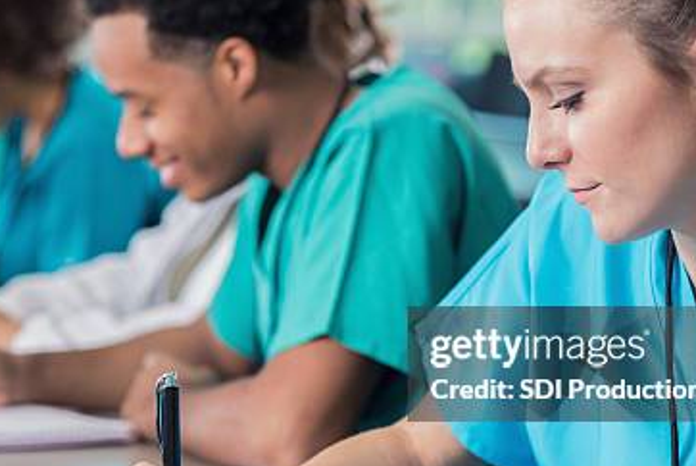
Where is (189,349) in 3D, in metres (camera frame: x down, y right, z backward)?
(0.14, -0.19, -2.25)

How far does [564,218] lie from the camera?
1.52 m

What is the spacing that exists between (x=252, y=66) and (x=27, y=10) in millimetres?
1217

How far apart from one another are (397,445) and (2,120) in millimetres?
1749

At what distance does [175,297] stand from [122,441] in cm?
71

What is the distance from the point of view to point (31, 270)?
3.15 meters

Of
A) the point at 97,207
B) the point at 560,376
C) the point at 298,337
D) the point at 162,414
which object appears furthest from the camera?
the point at 97,207

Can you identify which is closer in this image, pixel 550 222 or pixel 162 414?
pixel 162 414

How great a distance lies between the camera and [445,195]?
189 centimetres

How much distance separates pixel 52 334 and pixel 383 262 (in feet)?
2.46

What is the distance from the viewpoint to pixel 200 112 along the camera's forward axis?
1.96 meters

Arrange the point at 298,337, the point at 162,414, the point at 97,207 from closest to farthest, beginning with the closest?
the point at 162,414
the point at 298,337
the point at 97,207

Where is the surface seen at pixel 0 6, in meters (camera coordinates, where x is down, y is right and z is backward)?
(-0.38, -0.58, -3.06)

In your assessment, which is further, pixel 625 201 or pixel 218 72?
pixel 218 72

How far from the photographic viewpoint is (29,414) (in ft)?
6.59

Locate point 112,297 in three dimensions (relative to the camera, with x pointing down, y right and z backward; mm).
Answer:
(96, -350, -2728)

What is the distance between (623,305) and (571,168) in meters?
0.20

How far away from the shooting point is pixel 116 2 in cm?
200

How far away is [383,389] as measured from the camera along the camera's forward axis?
1877mm

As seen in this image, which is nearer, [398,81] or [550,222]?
[550,222]

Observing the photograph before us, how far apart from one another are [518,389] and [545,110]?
0.31m

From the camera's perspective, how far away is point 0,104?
10.2 ft

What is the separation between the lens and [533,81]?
4.34 ft
